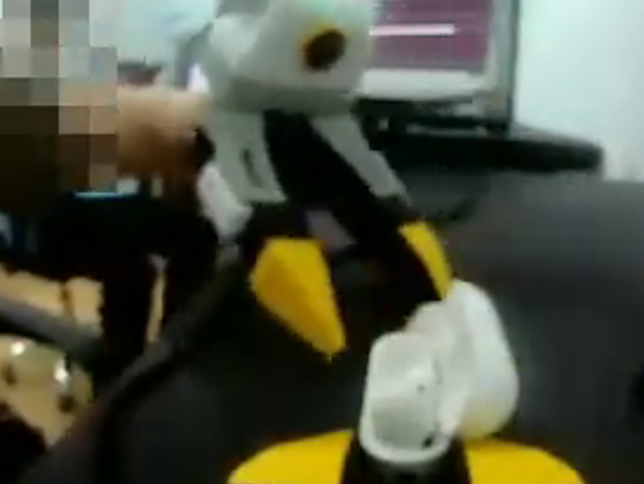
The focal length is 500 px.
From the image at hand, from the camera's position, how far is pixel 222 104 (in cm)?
23.2

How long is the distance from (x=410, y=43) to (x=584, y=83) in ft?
2.728

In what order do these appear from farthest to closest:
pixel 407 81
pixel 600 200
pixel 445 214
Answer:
pixel 407 81 > pixel 600 200 > pixel 445 214

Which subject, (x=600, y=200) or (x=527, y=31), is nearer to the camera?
(x=600, y=200)

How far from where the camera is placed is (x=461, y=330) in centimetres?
12.2

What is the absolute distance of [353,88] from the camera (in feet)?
0.812

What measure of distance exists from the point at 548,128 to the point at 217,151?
5.503 ft

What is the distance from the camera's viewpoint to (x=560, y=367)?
0.180 meters

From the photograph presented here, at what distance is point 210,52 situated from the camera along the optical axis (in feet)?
0.768

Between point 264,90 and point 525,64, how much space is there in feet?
6.546

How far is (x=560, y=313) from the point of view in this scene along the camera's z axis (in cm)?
22.7

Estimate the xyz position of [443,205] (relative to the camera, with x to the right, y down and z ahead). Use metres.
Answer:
(0.115, -0.035, 0.466)

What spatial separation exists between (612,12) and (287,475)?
4.492ft

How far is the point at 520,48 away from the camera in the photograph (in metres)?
1.943

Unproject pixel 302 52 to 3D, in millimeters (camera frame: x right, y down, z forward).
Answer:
(-11, -86, 218)

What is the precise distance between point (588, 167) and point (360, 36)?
47.60 inches

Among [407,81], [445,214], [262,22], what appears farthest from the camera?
[407,81]

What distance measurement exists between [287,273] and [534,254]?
20.3cm

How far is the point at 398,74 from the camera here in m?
0.771

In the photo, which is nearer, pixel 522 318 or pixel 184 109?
pixel 522 318

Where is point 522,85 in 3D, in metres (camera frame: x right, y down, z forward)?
(0.840, -0.665, 1.916)

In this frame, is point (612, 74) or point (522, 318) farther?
point (612, 74)

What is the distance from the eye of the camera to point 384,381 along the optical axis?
11.9 cm
